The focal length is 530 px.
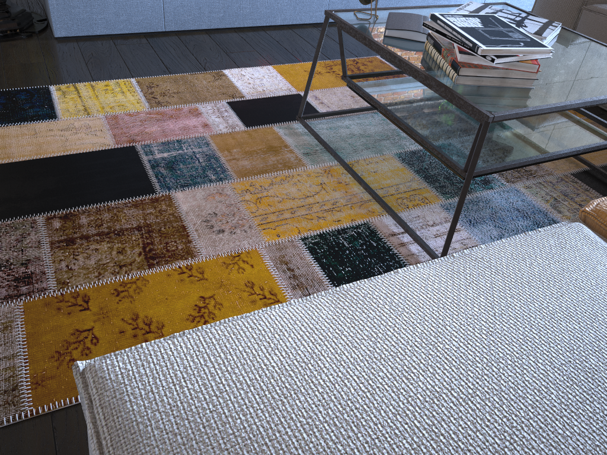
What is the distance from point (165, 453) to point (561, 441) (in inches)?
15.8

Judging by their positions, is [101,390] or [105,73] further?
[105,73]

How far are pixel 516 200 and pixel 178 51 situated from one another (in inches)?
62.7

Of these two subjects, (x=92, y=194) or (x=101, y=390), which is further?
(x=92, y=194)

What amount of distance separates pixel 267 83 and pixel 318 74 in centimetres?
25

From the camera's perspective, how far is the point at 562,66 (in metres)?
1.44

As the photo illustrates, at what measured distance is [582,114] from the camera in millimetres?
1693

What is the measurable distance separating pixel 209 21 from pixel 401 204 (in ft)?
5.19

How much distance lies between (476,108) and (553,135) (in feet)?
1.85

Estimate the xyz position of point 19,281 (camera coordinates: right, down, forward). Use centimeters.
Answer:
(-63, 11, 117)

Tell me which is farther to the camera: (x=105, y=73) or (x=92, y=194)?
(x=105, y=73)

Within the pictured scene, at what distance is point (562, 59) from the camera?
4.88 ft

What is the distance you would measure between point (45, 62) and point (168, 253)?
1329 mm

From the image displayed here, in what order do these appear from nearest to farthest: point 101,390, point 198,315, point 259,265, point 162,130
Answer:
1. point 101,390
2. point 198,315
3. point 259,265
4. point 162,130

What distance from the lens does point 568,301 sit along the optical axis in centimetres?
74

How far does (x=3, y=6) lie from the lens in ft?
7.49

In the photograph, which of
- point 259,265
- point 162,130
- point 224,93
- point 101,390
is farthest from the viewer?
point 224,93

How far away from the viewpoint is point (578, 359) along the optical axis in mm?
636

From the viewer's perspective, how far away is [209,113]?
1890 mm

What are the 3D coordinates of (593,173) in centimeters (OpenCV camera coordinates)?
(100, -20, 181)

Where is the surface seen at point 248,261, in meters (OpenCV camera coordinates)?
(-0.14, 0.08, 1.29)

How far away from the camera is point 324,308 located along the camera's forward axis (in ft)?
2.35

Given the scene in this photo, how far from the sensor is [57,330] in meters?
1.07
